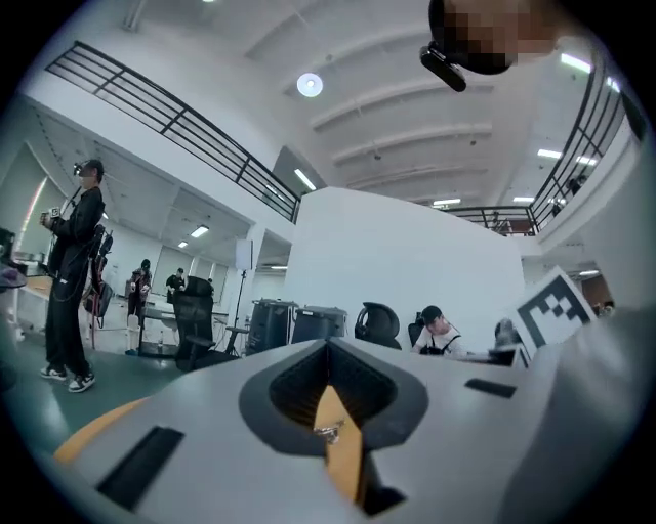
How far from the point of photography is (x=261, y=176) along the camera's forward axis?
302.2 cm

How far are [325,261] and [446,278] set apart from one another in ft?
6.83

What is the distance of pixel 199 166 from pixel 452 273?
13.735ft

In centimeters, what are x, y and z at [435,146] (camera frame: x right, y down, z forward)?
(422.3, -456.1, 455.1)

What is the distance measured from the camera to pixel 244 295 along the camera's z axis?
2455 millimetres

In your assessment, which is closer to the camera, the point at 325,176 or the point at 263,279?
the point at 325,176

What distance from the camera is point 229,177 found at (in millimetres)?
2341

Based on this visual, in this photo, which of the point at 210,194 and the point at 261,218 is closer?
the point at 210,194

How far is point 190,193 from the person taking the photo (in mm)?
2226

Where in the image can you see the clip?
(329, 433)

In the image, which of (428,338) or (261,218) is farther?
(261,218)

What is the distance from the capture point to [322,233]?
10.722 ft

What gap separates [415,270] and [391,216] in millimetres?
1094

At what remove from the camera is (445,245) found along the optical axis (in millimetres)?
2051

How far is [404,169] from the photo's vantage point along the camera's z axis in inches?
235.74

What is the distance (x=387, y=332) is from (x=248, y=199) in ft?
10.12

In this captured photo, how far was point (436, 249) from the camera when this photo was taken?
6.902 ft

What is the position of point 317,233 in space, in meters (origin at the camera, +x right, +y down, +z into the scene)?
(-0.248, -0.607, 3.340)
